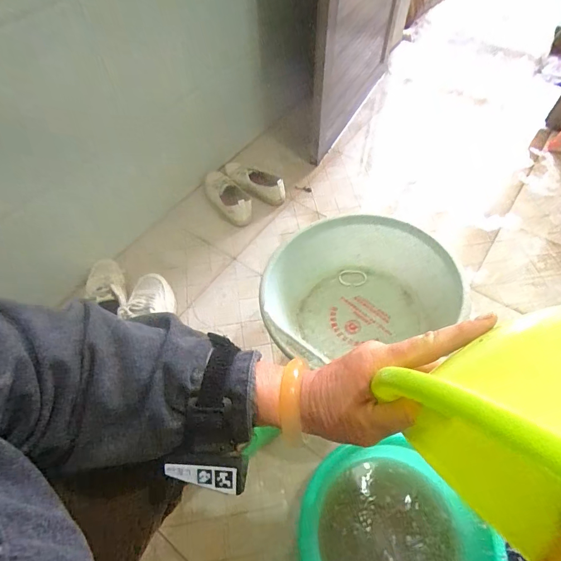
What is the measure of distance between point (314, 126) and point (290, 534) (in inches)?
45.54

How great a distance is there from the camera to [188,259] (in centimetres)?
113.1

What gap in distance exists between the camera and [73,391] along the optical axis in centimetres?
27.6

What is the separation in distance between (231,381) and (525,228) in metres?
1.239

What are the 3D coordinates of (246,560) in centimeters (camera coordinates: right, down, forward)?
(-6.7, 55.6, 72.5)

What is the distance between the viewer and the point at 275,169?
55.22 inches

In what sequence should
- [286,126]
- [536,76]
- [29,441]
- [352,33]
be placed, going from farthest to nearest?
[536,76], [286,126], [352,33], [29,441]

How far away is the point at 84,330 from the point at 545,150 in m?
1.701

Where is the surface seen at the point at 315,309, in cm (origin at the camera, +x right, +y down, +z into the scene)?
(7.3, 5.9, 75.3)

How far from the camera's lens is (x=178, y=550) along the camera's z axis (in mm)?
730

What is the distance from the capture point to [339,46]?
1026 mm

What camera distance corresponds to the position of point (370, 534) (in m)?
0.705

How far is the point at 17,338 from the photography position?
255 mm

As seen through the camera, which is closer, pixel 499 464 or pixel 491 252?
pixel 499 464

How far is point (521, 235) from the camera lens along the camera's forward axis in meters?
1.170

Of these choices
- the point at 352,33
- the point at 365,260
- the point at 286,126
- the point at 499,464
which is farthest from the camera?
the point at 286,126

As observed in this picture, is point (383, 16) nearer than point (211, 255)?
No

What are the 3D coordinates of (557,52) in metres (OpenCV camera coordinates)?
(1.572, -1.291, 2.072)

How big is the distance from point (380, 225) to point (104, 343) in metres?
0.575

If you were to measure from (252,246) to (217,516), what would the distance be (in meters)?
0.712

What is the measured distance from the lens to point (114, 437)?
0.956 ft

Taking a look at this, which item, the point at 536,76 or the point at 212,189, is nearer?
the point at 212,189

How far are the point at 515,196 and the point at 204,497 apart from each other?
1.322 m
